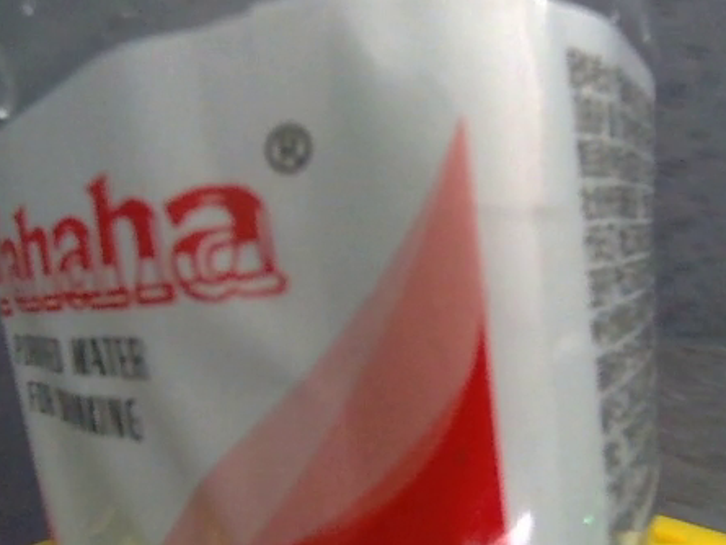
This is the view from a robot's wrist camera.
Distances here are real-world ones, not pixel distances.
The distance of the spot at [469, 325] from the spot at [159, 323] is about 2.5 cm.
In camera coordinates, the spot at [185, 433] has a depth of 5.1 cm.
The Euclidean distance from the spot at [707, 172] to the spot at [185, 433] measures 56.7 cm.
